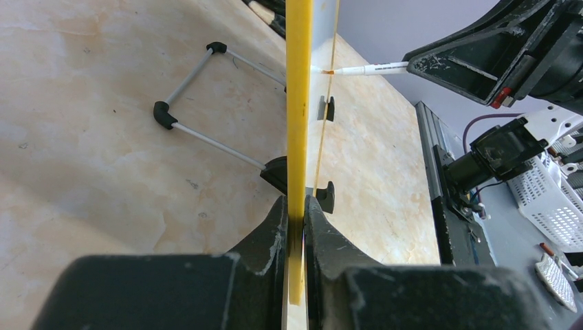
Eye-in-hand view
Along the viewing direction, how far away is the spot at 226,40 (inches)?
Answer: about 14.7 inches
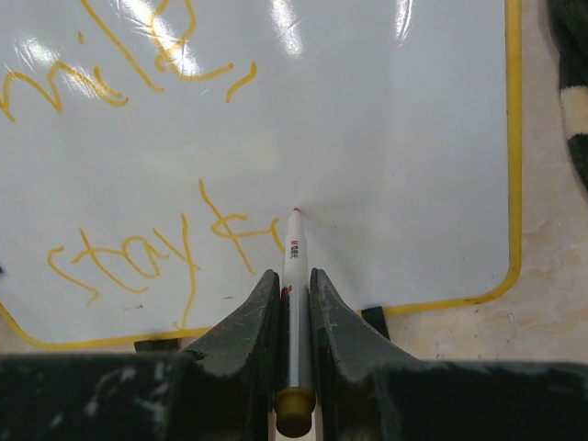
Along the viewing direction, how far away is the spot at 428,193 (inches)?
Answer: about 7.9 inches
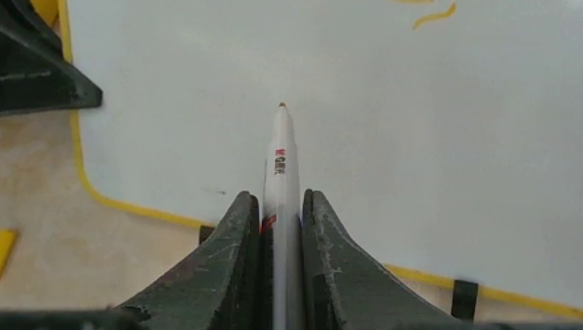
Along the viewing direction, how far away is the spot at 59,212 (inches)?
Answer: about 16.9 inches
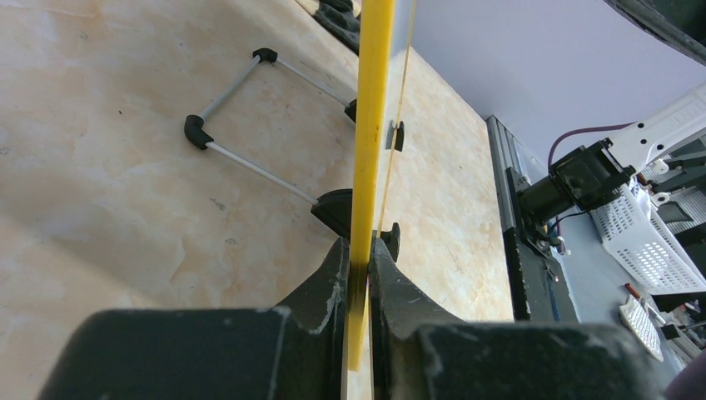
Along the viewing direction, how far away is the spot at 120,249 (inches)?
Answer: about 6.8 inches
